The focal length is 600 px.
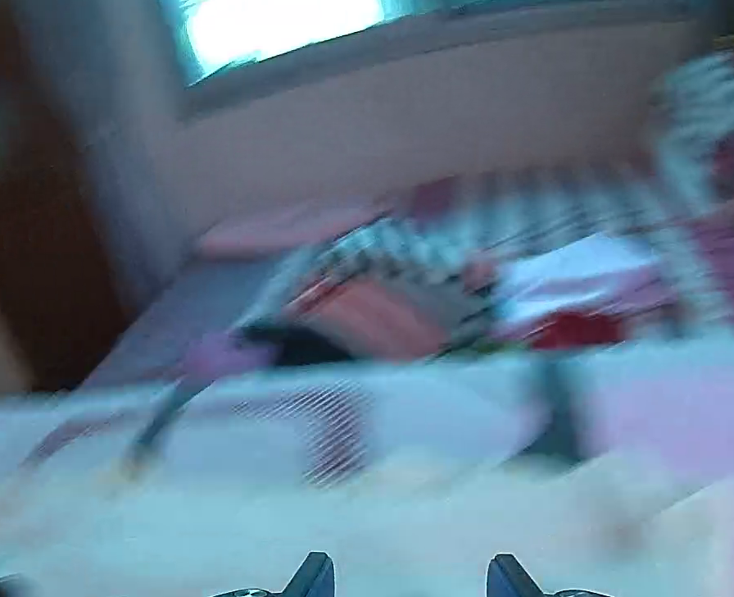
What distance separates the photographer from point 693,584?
0.151 metres

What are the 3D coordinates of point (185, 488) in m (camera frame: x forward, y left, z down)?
(0.275, 0.088, 0.088)

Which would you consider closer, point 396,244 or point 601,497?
point 601,497

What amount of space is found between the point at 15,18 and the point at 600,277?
200.3 cm

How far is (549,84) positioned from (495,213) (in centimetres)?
51.1

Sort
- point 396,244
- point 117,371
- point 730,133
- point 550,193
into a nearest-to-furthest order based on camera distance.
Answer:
1. point 396,244
2. point 730,133
3. point 117,371
4. point 550,193

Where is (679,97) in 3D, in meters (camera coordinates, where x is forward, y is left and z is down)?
(1.263, -0.715, -0.508)

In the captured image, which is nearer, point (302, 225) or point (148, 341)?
point (148, 341)

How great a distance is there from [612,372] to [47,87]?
2.094m

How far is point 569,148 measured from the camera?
1632 millimetres

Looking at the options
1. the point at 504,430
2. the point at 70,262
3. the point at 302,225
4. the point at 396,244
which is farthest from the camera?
the point at 70,262

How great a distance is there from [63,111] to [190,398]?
1872 millimetres

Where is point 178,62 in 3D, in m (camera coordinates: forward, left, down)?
(1.847, 0.611, -0.792)

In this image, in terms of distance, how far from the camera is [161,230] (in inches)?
75.65

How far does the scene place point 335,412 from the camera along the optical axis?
0.304 m

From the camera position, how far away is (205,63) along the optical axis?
1.939 metres

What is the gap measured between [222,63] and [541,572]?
6.708ft

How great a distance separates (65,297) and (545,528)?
2303mm

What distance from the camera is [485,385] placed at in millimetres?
290

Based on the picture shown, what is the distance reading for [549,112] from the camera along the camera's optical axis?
1609mm

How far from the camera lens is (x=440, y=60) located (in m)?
1.633

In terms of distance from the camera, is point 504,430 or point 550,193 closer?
point 504,430

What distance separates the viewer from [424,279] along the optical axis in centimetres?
75.7
